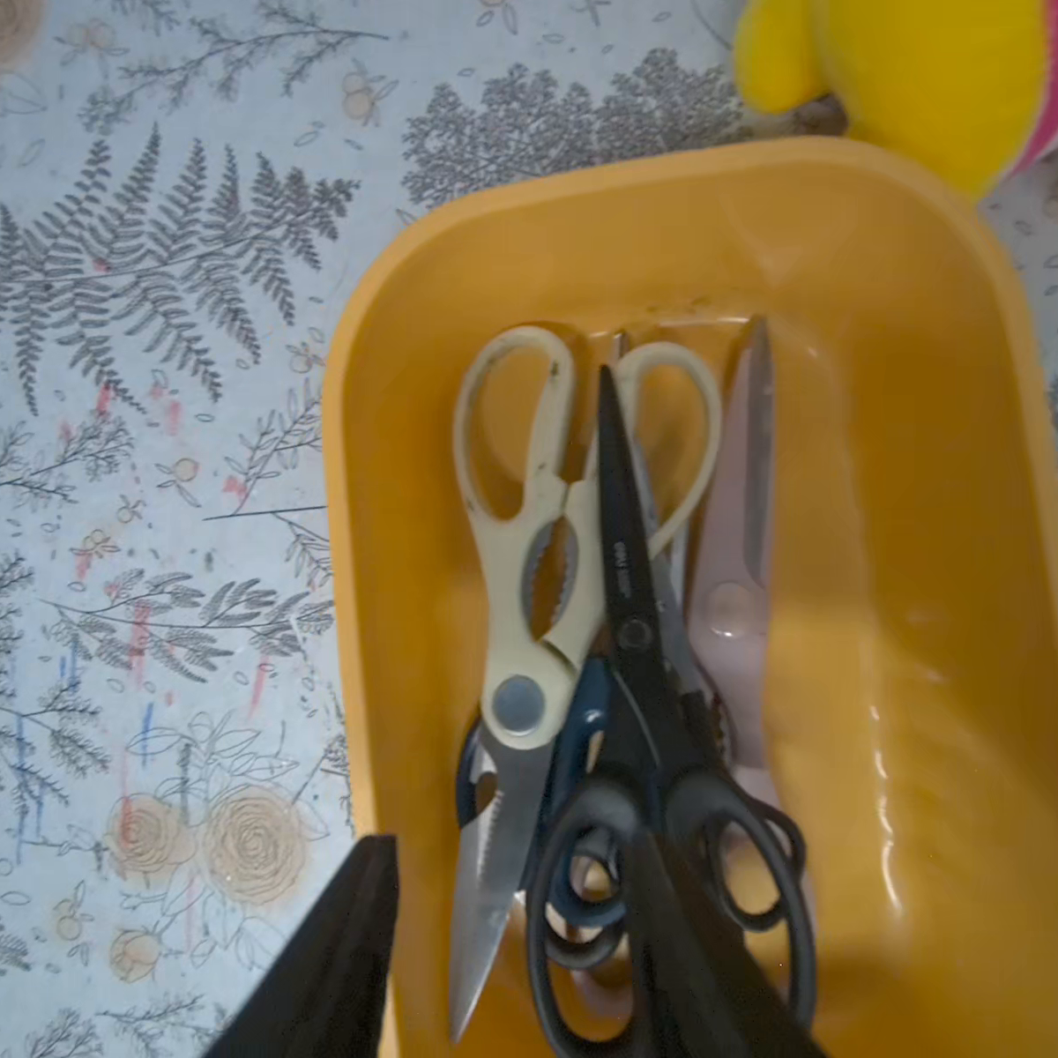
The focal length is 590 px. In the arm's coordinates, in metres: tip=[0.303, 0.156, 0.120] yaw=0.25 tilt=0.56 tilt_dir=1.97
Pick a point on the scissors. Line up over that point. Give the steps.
Scissors: pixel (533, 670)
Where the gripper would land: (538, 744)
Gap right in the image ≈ -0.001 m
Gap up in the image ≈ 0.019 m
Image right, in the arm's axes = (cos(yaw), sin(yaw)) = (cos(0.25), sin(0.25)) = (0.969, 0.247)
Image up, in the arm's axes = (-sin(yaw), cos(yaw)) = (-0.247, 0.969)
Move = gap right × image right + gap up × image up = -0.001 × (0.969, 0.247) + 0.019 × (-0.247, 0.969) = (-0.006, 0.018) m
Target = tip + move = (0.303, 0.156) + (-0.006, 0.018) = (0.297, 0.174) m
Length of the move = √((-0.006)² + 0.018²) = 0.019 m
Lined up already (within 0.02 m)? 0.019 < 0.02, so yes
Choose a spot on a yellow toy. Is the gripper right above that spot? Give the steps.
Yellow toy: pixel (963, 82)
Where the gripper would land: (538, 744)
Gap right in the image ≈ 0.100 m
Gap up in the image ≈ 0.152 m
Image right, in the arm's axes = (cos(yaw), sin(yaw)) = (cos(0.25), sin(0.25)) = (0.969, 0.247)
Image up, in the arm's axes = (-sin(yaw), cos(yaw)) = (-0.247, 0.969)
Move = gap right × image right + gap up × image up = 0.100 × (0.969, 0.247) + 0.152 × (-0.247, 0.969) = (0.059, 0.172) m
Target = tip + move = (0.303, 0.156) + (0.059, 0.172) = (0.362, 0.328) m
Length of the move = √(0.059² + 0.172²) = 0.182 m
Lined up (within 0.02 m)? 0.182 ≥ 0.02, so no
